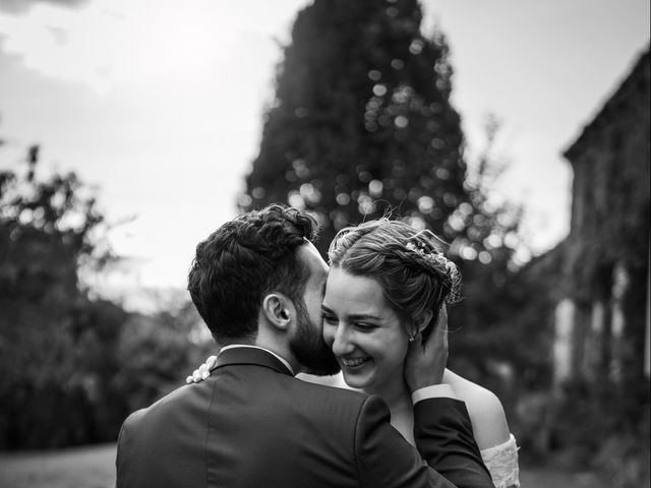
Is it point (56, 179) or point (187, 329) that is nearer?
point (56, 179)

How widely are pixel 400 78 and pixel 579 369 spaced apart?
7127mm

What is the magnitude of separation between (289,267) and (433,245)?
73 cm

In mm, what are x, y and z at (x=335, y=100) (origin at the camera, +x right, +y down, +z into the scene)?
(173, -2573, 13430)

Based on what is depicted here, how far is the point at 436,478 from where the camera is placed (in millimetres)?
2123

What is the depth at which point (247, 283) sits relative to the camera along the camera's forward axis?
2.32 m

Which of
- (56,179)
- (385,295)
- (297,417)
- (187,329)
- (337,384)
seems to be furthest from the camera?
(187,329)

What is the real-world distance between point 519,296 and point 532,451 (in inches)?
136

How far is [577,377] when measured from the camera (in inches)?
572

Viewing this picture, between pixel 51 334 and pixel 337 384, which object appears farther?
pixel 51 334

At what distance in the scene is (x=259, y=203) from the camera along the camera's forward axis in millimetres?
13352

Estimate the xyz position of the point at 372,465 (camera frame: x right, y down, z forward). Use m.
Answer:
(0.13, 0.60, 2.03)

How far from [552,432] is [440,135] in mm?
6120

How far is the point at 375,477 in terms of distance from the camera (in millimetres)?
2023

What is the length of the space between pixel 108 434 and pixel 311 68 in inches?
325

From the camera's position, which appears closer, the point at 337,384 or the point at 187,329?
the point at 337,384

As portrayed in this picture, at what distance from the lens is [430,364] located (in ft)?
8.88

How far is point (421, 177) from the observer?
12.4m

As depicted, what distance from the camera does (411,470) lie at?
2.04 metres

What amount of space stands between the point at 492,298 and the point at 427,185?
2.16 m

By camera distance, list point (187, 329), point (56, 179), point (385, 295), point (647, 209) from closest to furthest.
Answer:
1. point (385, 295)
2. point (56, 179)
3. point (647, 209)
4. point (187, 329)

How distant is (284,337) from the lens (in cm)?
237

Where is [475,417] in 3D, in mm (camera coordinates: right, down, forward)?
(565, 653, 2830)
